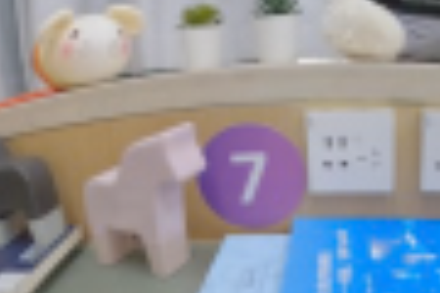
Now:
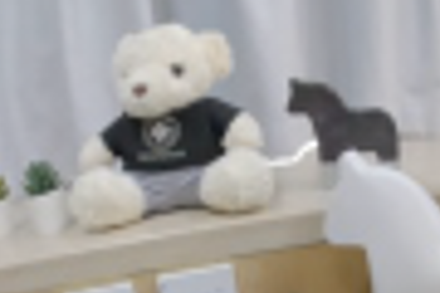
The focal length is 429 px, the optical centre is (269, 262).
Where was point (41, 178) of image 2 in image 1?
[280, 1]
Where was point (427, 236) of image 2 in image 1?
out of view
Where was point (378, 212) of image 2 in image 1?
out of view
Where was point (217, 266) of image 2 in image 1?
out of view
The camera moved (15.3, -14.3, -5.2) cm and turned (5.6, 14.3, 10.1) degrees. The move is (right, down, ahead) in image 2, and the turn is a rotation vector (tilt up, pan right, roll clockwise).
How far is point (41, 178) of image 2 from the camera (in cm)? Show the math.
In image 1: (280, 1)
Lens distortion: too large to triangulate
Depth ≈ 50.5 cm
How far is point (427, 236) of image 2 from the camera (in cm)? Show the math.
In image 1: out of view, so can't triangulate
Depth ≈ 38.0 cm
